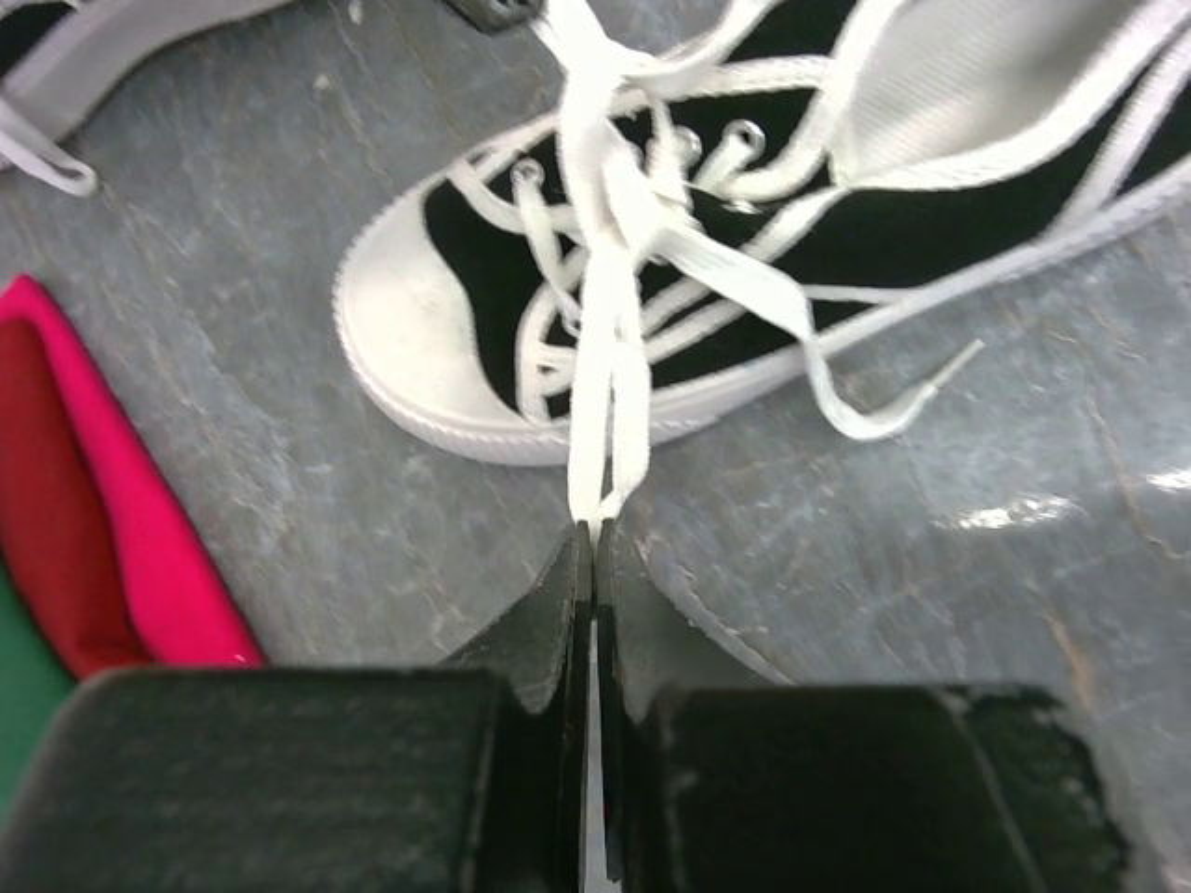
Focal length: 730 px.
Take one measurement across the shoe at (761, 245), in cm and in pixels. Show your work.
Actual size ~ 20.2 cm
Edge pixels: (354, 245), (1095, 245)
Size in the image = 1095 - 354 = 741 px
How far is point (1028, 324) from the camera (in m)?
0.20
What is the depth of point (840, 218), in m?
0.15
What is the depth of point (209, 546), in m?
0.29
